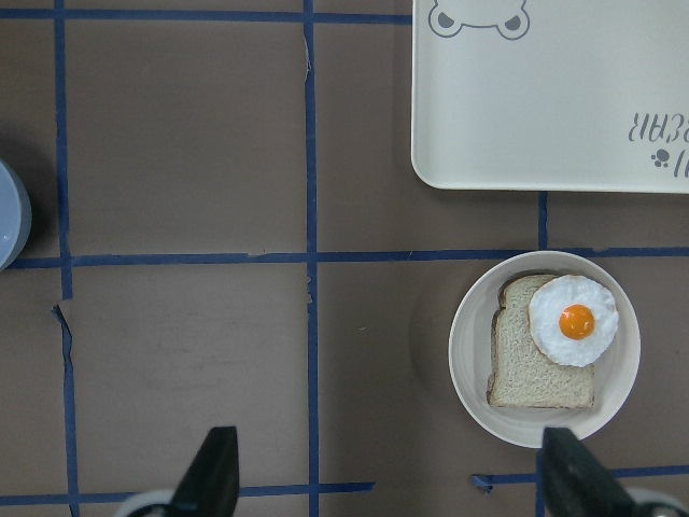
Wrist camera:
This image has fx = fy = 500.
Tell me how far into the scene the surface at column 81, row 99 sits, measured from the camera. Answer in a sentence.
In this image, the depth of the surface at column 81, row 99 is roughly 48.4 cm.
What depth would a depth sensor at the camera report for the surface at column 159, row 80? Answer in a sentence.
The z-distance from the camera to the surface at column 159, row 80 is 48.9 cm.
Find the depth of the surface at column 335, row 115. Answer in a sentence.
From where the picture was taken, the surface at column 335, row 115 is about 50.2 cm away.
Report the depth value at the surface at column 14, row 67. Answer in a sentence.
From where the picture was taken, the surface at column 14, row 67 is about 47.8 cm away.
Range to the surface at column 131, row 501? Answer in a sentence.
In camera coordinates, the surface at column 131, row 501 has a depth of 50.3 cm.
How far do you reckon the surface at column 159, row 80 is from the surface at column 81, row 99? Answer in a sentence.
The real-world distance between the surface at column 159, row 80 and the surface at column 81, row 99 is approximately 7.8 cm.
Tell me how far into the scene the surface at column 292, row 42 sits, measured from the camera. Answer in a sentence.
The camera is separated from the surface at column 292, row 42 by 49.6 cm.
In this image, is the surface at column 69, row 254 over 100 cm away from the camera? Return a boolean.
false
